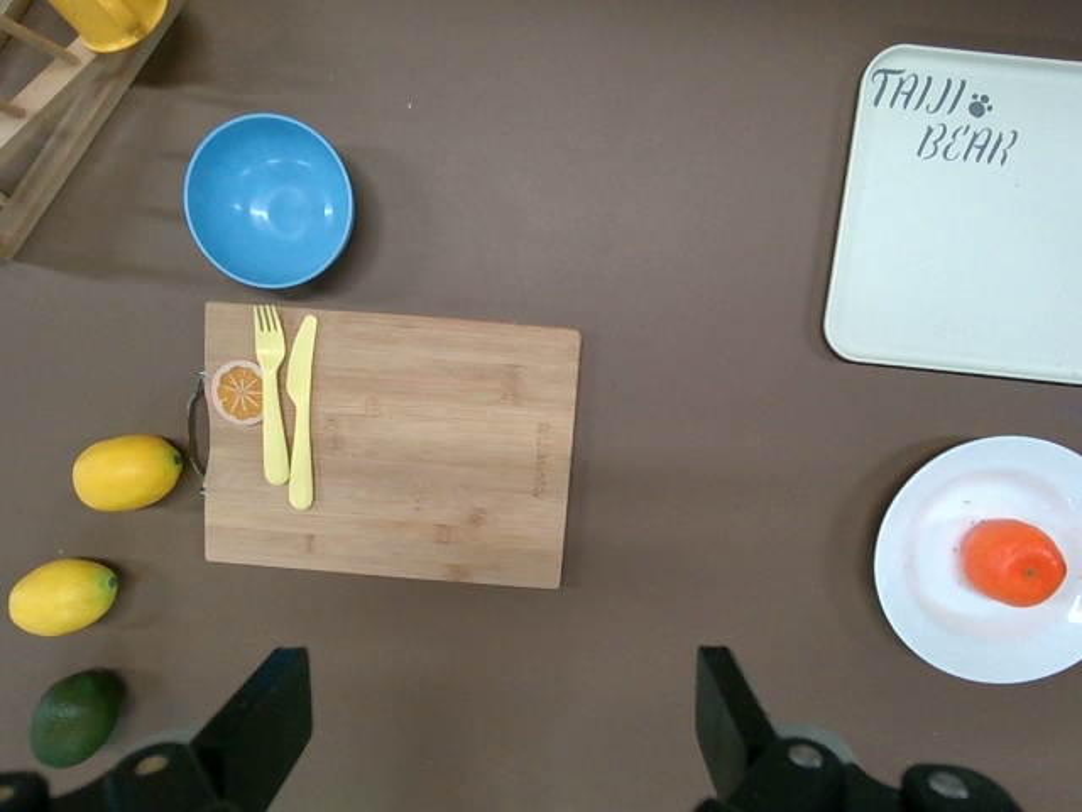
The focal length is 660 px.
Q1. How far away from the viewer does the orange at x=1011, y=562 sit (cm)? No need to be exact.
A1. 56 centimeters

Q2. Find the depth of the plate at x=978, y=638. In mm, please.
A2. 610 millimeters

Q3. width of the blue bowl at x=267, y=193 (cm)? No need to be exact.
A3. 13 centimeters

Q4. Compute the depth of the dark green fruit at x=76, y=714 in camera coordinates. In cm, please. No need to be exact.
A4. 58 centimeters

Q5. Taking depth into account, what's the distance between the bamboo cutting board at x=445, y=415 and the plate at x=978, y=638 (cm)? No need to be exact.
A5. 54 centimeters

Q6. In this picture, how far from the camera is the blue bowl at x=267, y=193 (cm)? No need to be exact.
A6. 55 centimeters

